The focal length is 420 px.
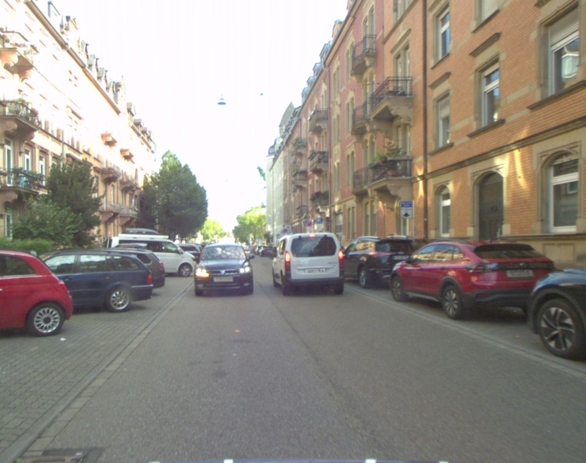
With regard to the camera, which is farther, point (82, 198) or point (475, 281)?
point (82, 198)

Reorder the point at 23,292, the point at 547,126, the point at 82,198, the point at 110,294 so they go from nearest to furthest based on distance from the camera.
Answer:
1. the point at 23,292
2. the point at 110,294
3. the point at 547,126
4. the point at 82,198

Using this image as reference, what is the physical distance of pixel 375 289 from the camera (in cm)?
1474

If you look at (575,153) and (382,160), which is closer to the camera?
(575,153)

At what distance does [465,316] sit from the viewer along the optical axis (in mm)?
8015

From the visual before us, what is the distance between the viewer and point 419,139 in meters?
18.8

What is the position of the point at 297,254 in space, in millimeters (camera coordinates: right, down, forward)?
(24, 671, 12057)

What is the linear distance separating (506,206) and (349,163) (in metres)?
17.2

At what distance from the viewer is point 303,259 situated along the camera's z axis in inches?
478

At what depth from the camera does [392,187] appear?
19219mm

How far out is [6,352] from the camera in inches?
232

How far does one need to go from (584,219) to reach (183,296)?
1094cm

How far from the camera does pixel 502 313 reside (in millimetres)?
7728

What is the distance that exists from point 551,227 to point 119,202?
131 ft

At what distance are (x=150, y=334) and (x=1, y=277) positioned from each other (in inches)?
112

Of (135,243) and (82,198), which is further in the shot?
(82,198)

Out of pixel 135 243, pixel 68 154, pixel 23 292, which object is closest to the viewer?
pixel 23 292

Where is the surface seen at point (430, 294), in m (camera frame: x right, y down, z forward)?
(2.74, 1.32, 9.18)

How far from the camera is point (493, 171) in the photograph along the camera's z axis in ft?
46.0

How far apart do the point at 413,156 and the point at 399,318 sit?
11538 millimetres

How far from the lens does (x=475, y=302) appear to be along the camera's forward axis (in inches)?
310

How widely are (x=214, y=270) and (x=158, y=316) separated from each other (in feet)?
9.62

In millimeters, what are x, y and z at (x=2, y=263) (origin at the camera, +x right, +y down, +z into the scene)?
(-4722, 517, 6139)
